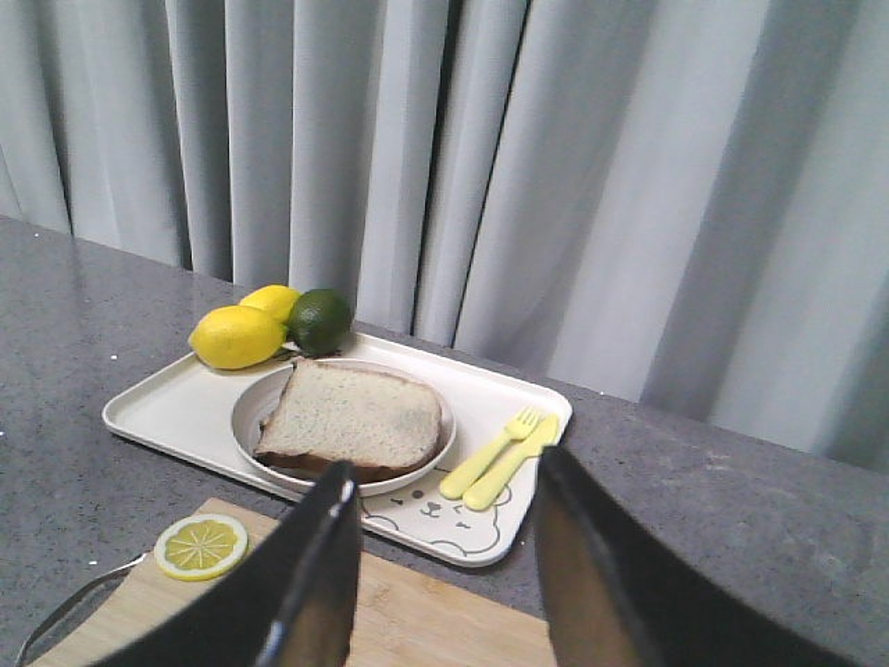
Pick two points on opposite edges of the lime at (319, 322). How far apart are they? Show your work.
True span: about 6.3 cm
Edges: (289, 322), (350, 322)
Span in pixels = 350 - 289 = 61 px
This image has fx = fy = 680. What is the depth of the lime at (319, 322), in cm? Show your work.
Depth = focal length * true span / span in pixels = 680 * 6.3 / 61 = 70.2 cm
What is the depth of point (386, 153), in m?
0.733
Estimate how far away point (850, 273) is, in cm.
63.2
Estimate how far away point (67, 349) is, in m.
0.704
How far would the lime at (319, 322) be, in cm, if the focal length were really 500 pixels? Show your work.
Depth = focal length * true span / span in pixels = 500 * 6.3 / 61 = 51.6 cm
